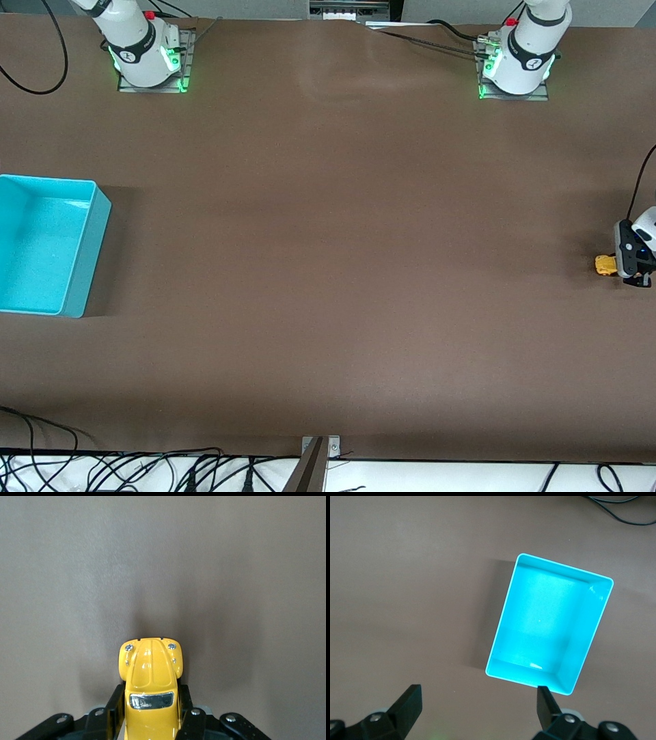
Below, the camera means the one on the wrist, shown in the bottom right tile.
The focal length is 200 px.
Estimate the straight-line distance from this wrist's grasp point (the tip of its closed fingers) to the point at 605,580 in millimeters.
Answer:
431

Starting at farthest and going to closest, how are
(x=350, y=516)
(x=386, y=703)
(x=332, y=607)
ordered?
(x=386, y=703) > (x=332, y=607) > (x=350, y=516)

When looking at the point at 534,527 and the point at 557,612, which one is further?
the point at 557,612

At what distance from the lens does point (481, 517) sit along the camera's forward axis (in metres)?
0.54

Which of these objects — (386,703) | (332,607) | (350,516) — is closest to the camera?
(350,516)

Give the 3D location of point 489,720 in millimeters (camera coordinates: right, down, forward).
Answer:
(-17, 339, 655)

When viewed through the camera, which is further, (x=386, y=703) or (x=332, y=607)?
(x=386, y=703)

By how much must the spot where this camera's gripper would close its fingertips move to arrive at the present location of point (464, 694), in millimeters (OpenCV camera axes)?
(-85, 188, 475)

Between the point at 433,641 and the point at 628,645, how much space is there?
1.965 ft

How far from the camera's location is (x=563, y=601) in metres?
0.57

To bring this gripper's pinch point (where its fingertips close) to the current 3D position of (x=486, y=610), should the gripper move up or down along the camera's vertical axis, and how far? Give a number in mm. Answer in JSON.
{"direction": "up", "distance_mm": 84}

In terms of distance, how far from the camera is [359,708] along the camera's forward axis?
0.65 metres

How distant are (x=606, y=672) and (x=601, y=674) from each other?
1.5 cm

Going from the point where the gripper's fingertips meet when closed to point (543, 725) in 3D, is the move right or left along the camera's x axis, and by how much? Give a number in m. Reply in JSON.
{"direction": "right", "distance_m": 0.043}

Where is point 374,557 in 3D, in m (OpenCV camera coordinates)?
(-0.342, -0.175, 0.559)

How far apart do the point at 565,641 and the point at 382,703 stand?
626 millimetres

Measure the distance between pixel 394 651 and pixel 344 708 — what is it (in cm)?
27.8

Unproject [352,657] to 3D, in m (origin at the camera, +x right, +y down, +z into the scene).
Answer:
(-0.450, 0.124, 0.618)

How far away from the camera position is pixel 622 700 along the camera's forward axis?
25.07 inches

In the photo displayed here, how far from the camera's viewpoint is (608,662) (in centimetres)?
61.2

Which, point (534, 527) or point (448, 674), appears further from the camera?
point (448, 674)

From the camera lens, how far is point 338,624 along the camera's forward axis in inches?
23.53

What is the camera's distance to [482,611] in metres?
0.59

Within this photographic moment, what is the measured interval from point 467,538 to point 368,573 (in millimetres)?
305

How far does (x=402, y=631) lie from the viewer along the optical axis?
600mm

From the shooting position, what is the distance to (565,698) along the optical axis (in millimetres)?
637

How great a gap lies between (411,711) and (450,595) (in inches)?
18.55
